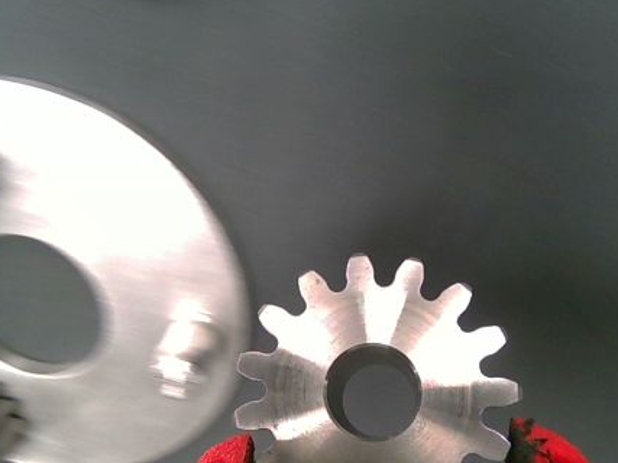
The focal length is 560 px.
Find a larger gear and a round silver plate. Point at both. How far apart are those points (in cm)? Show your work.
Larger gear: at (366, 320), depth ≈ 9.1 cm
Round silver plate: at (84, 187), depth ≈ 15.4 cm
Offset in the image plane ≈ 8.2 cm
Depth offset = 15.4 − 9.1 = 6.3 cm
Total distance = √(offset in the image plane² + depth offset²) = √(8.2² + 6.3²) = 10.3 cm
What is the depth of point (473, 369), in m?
0.09
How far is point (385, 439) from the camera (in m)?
0.09
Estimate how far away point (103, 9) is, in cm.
13.6
